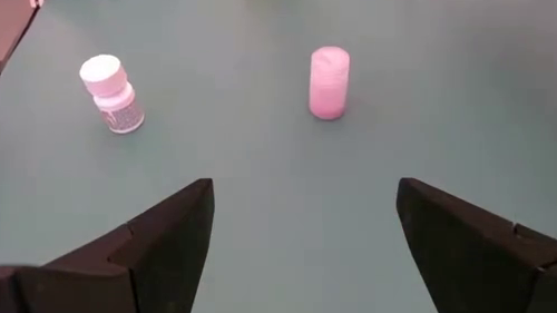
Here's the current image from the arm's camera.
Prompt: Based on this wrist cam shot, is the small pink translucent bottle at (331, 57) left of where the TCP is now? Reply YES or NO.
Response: NO

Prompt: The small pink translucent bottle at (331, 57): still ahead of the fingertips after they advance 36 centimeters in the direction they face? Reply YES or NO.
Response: NO

